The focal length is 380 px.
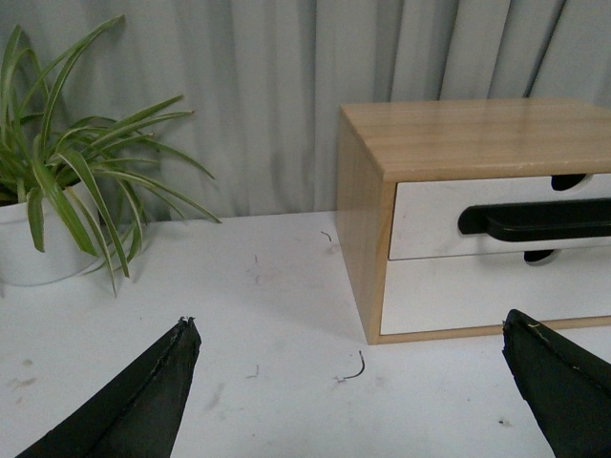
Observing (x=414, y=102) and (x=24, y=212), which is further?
(x=414, y=102)

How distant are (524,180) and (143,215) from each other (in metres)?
0.579

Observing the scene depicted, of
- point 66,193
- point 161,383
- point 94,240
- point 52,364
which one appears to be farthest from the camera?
point 94,240

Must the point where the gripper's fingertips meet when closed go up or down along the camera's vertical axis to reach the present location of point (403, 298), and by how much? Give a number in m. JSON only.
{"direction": "down", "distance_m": 0.044}

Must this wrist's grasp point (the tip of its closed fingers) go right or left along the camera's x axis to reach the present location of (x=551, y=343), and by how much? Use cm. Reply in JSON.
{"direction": "right", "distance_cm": 4.5}

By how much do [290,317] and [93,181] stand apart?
11.73 inches

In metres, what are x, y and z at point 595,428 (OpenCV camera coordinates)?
(0.056, 0.037, 0.073)

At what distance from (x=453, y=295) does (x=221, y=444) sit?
266 mm

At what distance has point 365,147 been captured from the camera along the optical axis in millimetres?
386

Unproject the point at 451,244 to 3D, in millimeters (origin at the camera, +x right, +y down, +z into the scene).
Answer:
(138, 10, 360)

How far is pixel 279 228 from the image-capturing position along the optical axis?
0.656 m

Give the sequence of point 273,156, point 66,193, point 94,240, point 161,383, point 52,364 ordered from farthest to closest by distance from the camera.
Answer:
point 273,156 > point 94,240 > point 66,193 > point 52,364 > point 161,383

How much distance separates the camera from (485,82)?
23.23 inches

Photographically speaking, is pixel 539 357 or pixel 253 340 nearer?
pixel 539 357

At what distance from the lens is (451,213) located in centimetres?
34.2

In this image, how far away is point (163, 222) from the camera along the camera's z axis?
67.4 centimetres

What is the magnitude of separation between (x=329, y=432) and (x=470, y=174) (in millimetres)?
260

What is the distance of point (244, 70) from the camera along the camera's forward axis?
1.835 ft

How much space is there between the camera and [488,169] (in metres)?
0.326

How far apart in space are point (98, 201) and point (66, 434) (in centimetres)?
47.4

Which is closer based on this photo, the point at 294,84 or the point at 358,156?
the point at 358,156

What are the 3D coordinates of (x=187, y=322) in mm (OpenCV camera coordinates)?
(-30, 22, 96)

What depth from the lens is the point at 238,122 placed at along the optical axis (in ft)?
1.989

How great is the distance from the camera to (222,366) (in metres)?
0.407

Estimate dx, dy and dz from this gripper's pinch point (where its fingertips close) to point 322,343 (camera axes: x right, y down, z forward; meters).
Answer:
(0.010, 0.102, 0.332)

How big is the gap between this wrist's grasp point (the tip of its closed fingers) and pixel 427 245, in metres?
0.278

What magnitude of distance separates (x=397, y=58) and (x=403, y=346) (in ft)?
1.348
